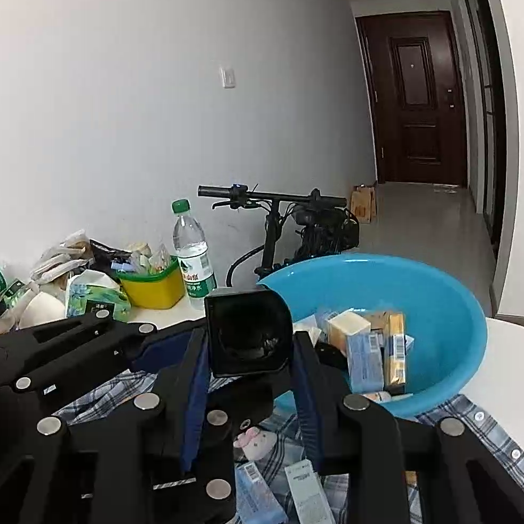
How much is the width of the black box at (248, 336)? 3.1 cm
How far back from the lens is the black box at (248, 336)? 11.8 cm
